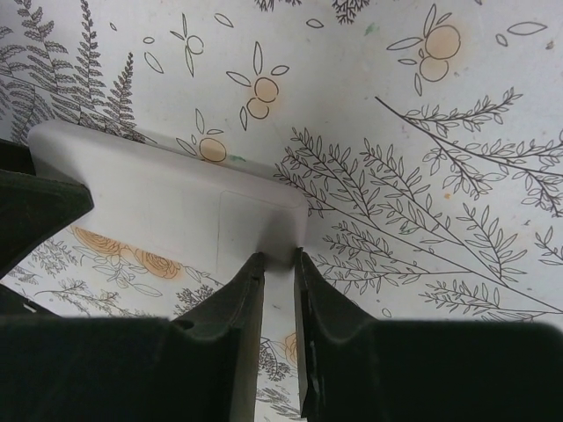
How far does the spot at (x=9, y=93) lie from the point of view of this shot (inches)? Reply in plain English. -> Looking through the camera, the spot at (x=9, y=93) is about 6.6 in away.
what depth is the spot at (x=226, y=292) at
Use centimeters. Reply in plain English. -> The depth of the spot at (x=226, y=292) is 9.7 cm.
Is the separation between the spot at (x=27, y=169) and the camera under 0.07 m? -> No.
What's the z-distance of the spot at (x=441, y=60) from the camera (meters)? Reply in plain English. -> Looking through the camera, the spot at (x=441, y=60) is about 0.108 m away.
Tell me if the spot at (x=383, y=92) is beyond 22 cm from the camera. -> No.
